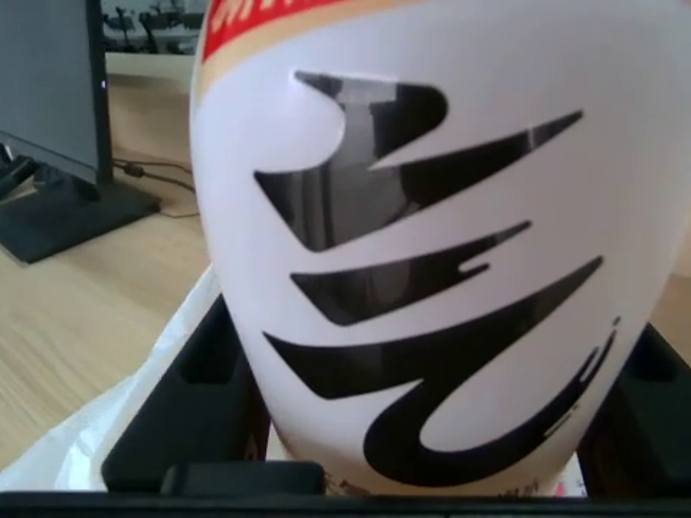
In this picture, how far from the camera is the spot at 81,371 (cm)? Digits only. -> 42.1
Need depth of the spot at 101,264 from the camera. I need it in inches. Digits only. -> 22.8
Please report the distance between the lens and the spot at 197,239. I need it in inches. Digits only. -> 23.4
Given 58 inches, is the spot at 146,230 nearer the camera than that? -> yep
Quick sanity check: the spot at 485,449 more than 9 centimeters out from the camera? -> nope
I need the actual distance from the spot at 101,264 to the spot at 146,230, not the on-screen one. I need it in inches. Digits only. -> 3.0
